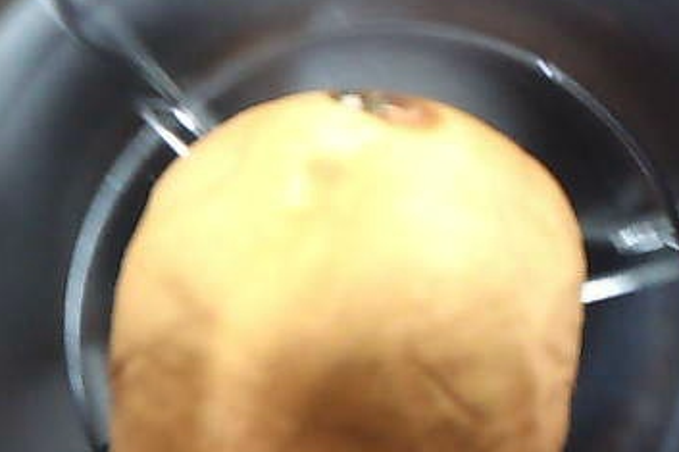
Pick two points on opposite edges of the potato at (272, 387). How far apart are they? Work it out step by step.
True size ≈ 4.3 cm
Edges: (110, 386), (572, 391)
Size in the image = √((572 − 110)² + (391 − 386)²) = 462 px
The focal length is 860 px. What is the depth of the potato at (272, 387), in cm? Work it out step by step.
Depth = focal length × true size / size in the image = 860 × 4.3 / 462 = 8.0 cm
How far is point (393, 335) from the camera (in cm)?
7.4
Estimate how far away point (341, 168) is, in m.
0.077
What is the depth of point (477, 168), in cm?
7.9
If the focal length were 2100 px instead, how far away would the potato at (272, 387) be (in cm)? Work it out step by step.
Depth = focal length × true size / size in the image = 2100 × 4.3 / 462 = 19.5 cm
